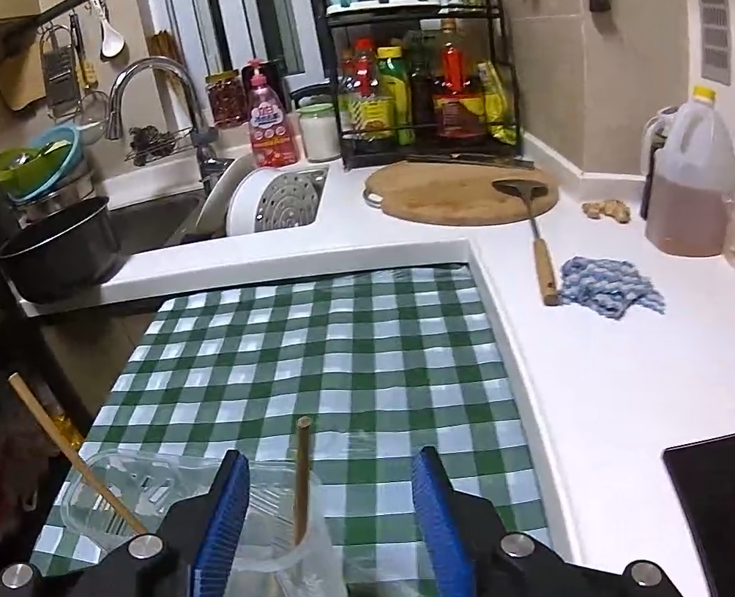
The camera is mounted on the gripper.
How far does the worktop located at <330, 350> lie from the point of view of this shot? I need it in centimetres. 52.6 cm
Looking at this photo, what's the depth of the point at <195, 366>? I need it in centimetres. 52.9 cm
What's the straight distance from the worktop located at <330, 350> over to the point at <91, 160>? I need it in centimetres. 102.8 cm
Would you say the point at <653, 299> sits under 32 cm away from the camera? nope
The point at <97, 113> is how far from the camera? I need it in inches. 40.2 in
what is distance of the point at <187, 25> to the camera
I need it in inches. 40.6 in
